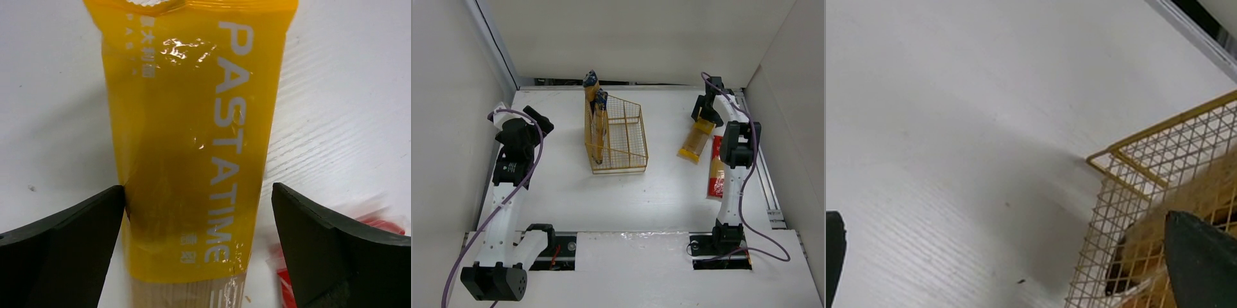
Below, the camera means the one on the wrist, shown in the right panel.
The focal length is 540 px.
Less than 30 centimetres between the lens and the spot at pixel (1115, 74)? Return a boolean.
False
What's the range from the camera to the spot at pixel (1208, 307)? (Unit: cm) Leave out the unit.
11.6
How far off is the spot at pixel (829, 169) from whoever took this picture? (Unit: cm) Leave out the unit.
38.1
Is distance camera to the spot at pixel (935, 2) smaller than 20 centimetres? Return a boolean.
False
